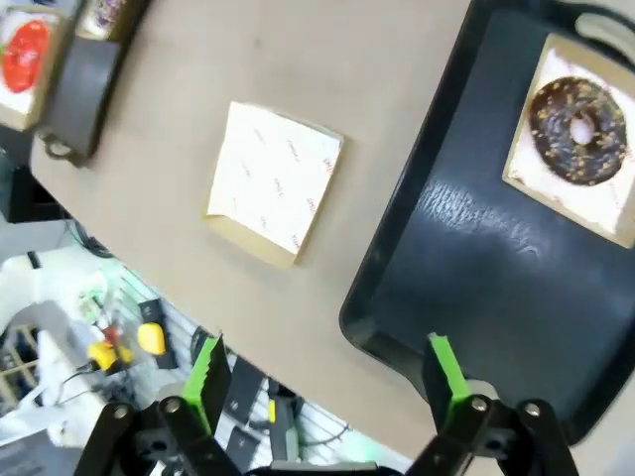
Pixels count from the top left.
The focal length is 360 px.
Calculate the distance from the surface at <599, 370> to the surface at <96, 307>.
0.916 m
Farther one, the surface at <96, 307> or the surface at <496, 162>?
the surface at <96, 307>
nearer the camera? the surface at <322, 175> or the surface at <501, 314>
the surface at <501, 314>
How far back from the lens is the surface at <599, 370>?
0.262 m
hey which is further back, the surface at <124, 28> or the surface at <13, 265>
the surface at <13, 265>
